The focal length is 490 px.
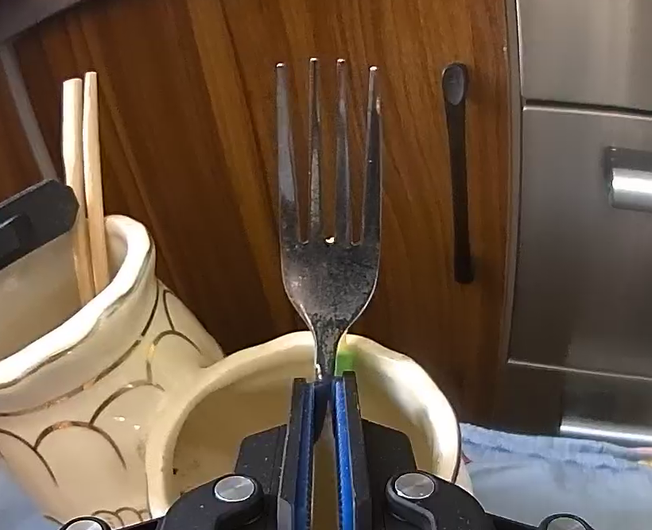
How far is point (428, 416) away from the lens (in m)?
0.12

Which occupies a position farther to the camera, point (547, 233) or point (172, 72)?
point (172, 72)

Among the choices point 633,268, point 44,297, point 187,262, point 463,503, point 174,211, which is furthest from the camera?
point 187,262

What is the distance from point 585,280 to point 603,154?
0.10m

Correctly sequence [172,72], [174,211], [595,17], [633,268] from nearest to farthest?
[595,17] → [633,268] → [172,72] → [174,211]

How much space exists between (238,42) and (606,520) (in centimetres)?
35.5

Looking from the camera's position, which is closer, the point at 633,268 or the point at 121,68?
the point at 633,268

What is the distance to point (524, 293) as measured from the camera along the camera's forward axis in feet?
1.10

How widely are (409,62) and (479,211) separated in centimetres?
10.7

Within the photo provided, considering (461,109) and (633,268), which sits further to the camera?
(633,268)

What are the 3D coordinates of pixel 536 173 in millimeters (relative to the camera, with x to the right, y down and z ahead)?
(130, -57, 281)

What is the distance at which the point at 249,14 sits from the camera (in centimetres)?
29.5

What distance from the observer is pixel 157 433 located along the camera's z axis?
123 mm

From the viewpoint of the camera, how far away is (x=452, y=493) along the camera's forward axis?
0.249 feet

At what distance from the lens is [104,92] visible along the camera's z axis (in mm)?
385

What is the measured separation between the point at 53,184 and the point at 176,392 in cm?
8.0

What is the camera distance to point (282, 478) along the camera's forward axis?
3.24 inches

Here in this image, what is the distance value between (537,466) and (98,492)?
0.615ft

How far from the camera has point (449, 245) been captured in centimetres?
33.8

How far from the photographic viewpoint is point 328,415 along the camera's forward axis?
4.46 inches

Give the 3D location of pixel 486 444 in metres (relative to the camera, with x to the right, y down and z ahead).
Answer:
(0.079, 0.088, 0.221)

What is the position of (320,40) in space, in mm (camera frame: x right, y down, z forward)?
(-3, -143, 288)

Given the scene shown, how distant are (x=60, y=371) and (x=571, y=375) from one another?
371 mm
